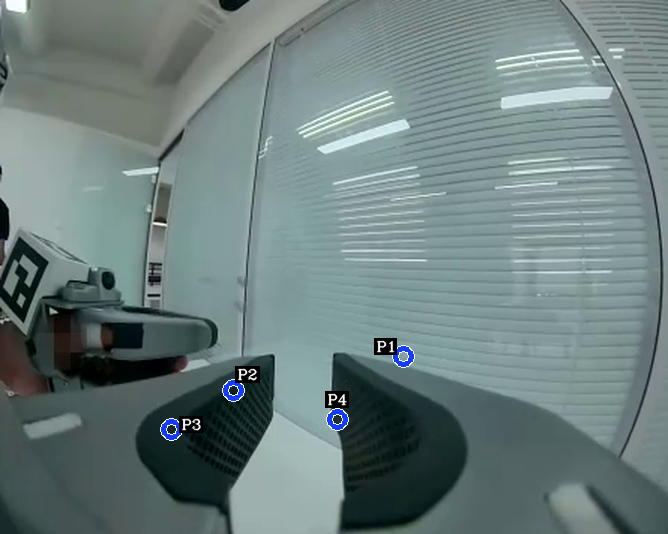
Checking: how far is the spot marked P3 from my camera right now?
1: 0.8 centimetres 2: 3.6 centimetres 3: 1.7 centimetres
2
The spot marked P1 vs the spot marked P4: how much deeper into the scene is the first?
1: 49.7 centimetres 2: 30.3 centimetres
2
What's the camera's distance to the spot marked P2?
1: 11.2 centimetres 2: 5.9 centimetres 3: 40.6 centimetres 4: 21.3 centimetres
2
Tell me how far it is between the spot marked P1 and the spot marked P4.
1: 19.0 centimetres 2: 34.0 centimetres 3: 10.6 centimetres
2
